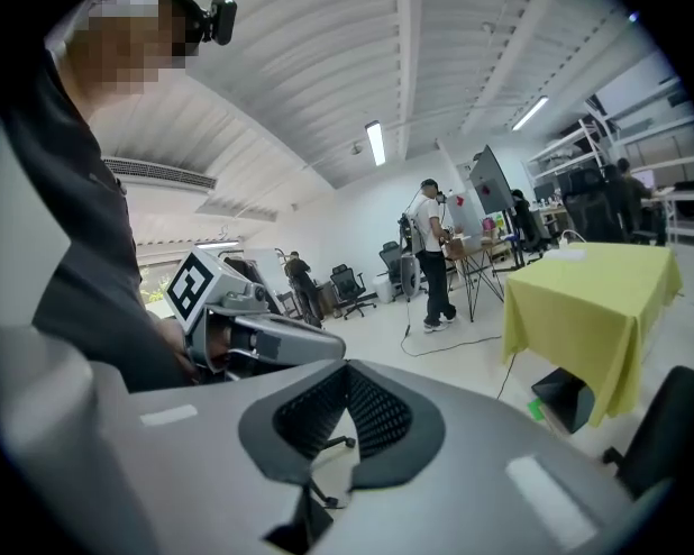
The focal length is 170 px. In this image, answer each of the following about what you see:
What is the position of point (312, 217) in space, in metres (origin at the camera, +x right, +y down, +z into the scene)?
(-0.832, -1.455, 3.929)

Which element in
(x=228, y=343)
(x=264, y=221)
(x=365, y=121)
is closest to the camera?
(x=228, y=343)

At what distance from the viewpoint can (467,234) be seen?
2.626 m

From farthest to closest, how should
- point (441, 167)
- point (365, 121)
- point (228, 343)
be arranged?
point (441, 167) → point (365, 121) → point (228, 343)

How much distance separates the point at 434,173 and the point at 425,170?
208 mm

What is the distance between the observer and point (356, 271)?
3.831 meters

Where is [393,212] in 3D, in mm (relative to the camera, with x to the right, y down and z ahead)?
(1000, -1391, 3435)

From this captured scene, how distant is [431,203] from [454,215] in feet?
5.315

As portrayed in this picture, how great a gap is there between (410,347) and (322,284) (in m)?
2.599

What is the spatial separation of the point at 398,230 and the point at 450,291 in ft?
5.517

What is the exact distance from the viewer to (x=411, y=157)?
3145mm

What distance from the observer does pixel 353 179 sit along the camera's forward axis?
3520 mm

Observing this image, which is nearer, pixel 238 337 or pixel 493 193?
pixel 238 337

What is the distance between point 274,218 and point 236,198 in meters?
1.539

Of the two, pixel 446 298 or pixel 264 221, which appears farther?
pixel 264 221

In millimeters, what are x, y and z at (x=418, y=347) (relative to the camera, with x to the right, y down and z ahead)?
(720, 713, 1568)

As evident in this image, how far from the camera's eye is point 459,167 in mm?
2742

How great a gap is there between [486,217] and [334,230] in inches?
130.69

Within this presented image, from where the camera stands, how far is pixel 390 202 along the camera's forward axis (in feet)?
11.215

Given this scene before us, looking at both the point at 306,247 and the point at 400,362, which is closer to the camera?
the point at 400,362

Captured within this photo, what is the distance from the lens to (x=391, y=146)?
9.137ft

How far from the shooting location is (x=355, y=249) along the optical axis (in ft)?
12.360

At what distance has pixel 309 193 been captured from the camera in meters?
3.686
